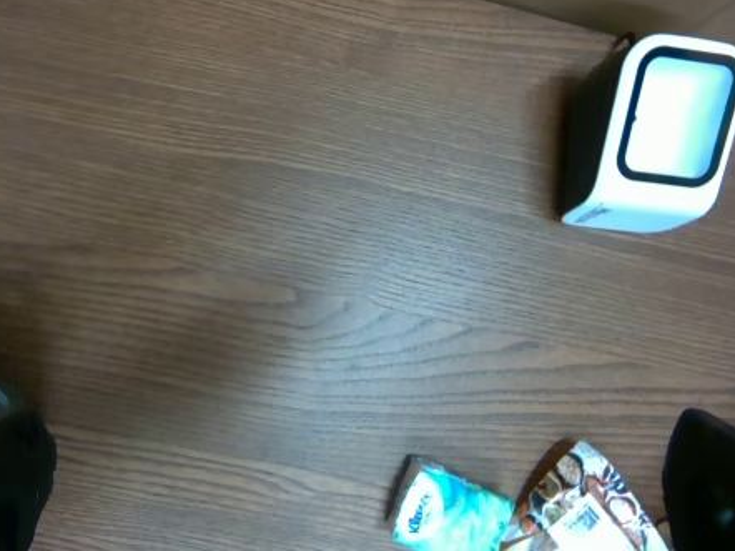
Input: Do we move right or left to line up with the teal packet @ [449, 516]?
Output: right
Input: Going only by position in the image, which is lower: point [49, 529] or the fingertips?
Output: point [49, 529]
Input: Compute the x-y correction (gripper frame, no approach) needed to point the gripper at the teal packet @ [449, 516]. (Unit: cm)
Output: right 8.1 centimeters / down 24.3 centimeters
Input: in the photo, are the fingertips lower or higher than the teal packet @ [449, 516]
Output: higher
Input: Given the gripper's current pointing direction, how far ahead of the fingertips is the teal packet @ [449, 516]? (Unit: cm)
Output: 17.4 centimeters
